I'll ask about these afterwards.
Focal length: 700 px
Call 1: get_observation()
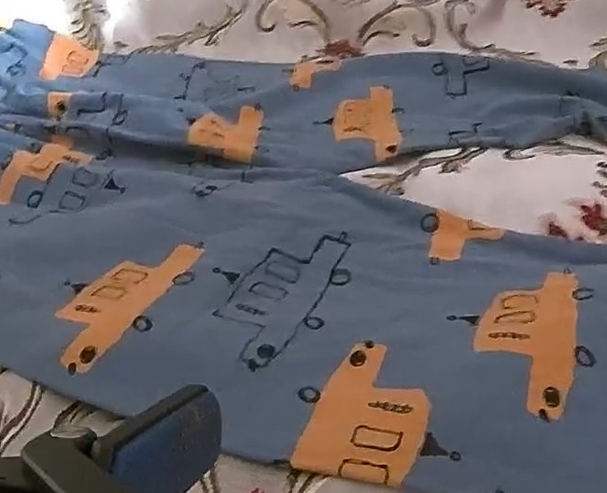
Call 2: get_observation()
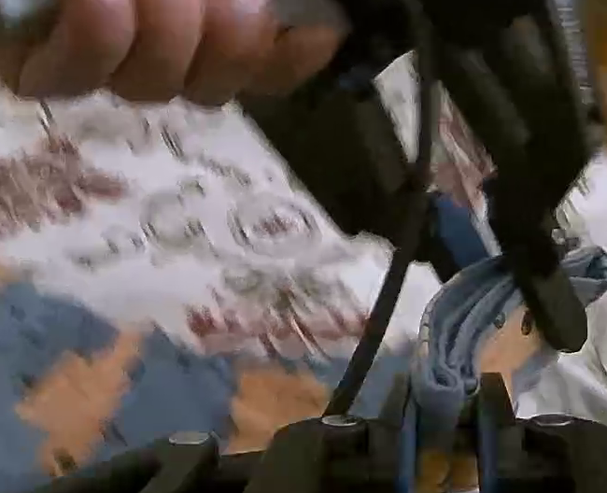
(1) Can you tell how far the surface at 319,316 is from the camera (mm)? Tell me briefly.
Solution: The surface at 319,316 sits about 387 millimeters away.
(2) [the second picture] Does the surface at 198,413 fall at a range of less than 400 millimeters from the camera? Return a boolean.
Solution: True
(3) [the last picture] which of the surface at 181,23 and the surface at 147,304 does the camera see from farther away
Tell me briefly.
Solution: The farther one is the surface at 147,304.
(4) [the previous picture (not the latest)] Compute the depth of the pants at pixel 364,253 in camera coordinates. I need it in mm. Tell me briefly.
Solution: That's 339 millimeters.
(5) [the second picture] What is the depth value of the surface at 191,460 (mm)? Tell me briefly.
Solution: Its depth is about 85 millimeters.
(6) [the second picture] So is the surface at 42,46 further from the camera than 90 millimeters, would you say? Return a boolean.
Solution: True
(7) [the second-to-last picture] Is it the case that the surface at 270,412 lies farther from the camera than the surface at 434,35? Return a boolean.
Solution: False
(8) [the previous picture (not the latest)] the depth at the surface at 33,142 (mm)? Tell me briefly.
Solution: It's roughly 433 millimeters from the lens.
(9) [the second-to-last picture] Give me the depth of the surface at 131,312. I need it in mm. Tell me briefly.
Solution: Approximately 295 millimeters.
